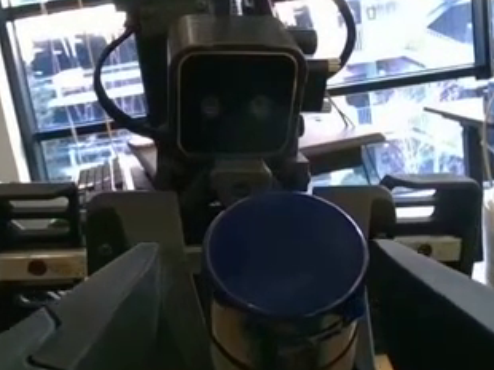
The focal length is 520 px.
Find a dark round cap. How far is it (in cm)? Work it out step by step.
Location: (286, 251)
Edges: (206, 255), (367, 255)
Size in the image = 367 − 206 = 161 px
Real size ≈ 2.9 cm
Distance = focal length × real size ÷ size in the image = 520 × 2.9 ÷ 161 = 9.4 cm
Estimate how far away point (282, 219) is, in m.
0.10
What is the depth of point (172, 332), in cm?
12.4
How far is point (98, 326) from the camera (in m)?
0.07
